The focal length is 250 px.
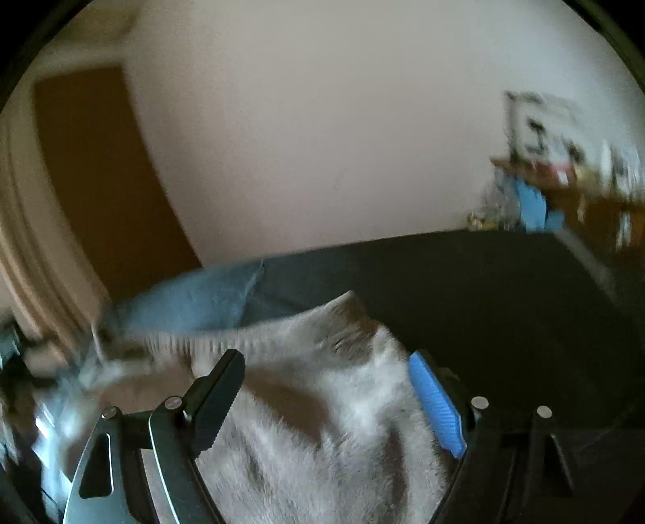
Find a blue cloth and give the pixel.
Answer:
(193, 298)

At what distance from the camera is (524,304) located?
0.20 metres

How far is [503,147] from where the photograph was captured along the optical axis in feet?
4.02

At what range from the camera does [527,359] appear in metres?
0.15

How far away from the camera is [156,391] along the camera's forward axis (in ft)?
0.71

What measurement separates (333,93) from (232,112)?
1.933ft

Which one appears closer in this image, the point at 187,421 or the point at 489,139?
the point at 187,421

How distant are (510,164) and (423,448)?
1.59 meters

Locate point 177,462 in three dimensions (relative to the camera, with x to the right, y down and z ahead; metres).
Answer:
(-0.039, 0.048, 0.043)

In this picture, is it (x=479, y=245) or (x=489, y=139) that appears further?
(x=489, y=139)

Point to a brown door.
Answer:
(100, 181)

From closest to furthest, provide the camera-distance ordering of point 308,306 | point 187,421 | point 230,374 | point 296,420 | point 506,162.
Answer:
point 187,421
point 230,374
point 296,420
point 308,306
point 506,162

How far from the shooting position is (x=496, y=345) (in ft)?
0.58

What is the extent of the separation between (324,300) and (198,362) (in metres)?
0.16

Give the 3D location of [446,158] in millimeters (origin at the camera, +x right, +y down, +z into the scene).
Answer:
(771, -777, 1336)

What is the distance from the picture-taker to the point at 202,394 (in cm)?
7.6

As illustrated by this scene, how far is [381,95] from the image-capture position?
1.13 metres

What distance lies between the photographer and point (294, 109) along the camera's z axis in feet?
3.86

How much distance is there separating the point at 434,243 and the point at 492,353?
7.37 inches
